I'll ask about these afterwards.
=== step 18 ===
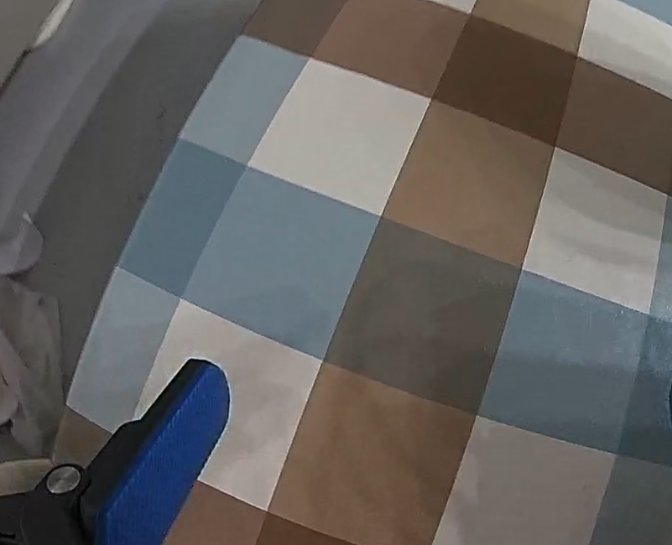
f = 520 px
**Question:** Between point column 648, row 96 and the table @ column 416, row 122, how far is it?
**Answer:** 13.0 centimetres.

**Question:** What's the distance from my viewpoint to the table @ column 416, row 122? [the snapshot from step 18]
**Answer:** 22.4 centimetres.

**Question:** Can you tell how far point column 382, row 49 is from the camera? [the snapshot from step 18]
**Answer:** 23.6 centimetres.

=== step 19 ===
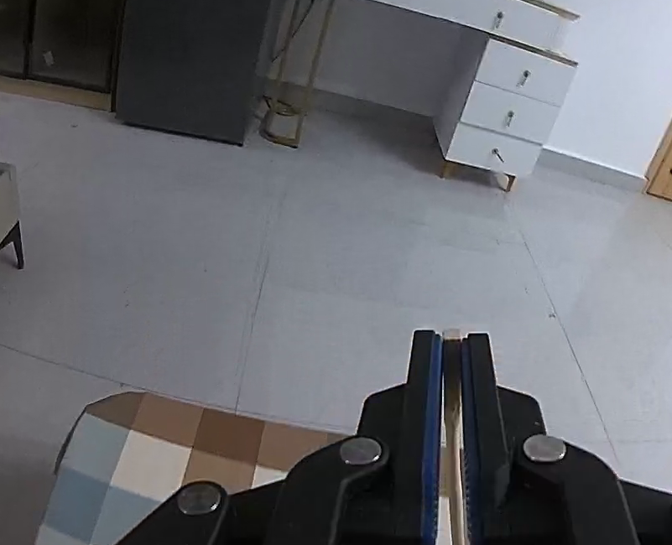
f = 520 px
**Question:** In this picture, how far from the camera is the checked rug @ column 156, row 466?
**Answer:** 43.0 centimetres.

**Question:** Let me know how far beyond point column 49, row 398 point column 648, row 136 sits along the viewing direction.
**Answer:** 131.7 centimetres.

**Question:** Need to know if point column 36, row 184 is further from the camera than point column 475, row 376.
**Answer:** Yes.

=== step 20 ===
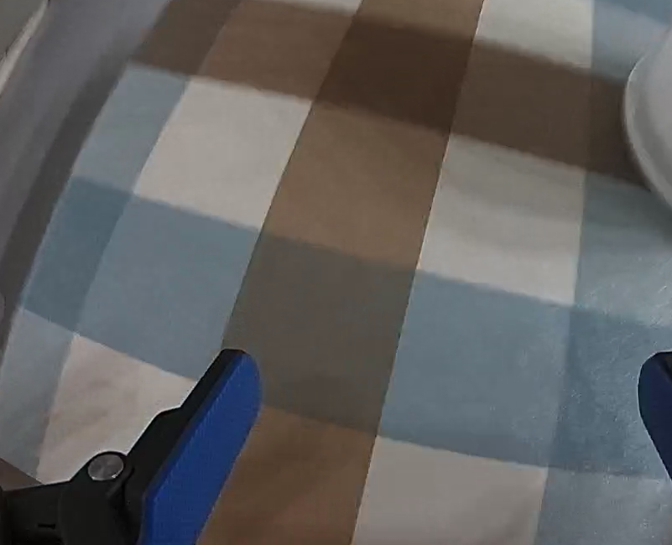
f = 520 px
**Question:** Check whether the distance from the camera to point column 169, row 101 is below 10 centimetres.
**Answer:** No.

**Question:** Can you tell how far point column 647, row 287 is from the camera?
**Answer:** 18.5 centimetres.

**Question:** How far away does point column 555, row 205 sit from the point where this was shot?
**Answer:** 19.9 centimetres.

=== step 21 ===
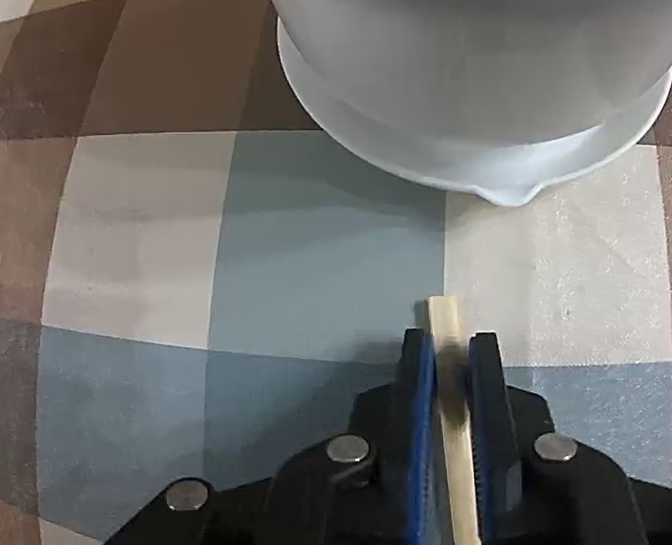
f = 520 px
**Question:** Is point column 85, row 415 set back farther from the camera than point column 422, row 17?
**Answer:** Yes.

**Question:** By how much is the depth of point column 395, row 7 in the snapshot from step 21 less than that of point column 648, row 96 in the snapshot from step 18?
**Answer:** 16.3 centimetres.

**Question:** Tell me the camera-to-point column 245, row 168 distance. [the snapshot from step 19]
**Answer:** 158.7 centimetres.

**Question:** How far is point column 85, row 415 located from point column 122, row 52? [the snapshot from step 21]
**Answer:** 12.2 centimetres.

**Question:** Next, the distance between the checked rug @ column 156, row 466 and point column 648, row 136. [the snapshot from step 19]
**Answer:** 252.6 centimetres.

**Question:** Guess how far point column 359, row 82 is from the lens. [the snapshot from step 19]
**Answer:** 206.9 centimetres.

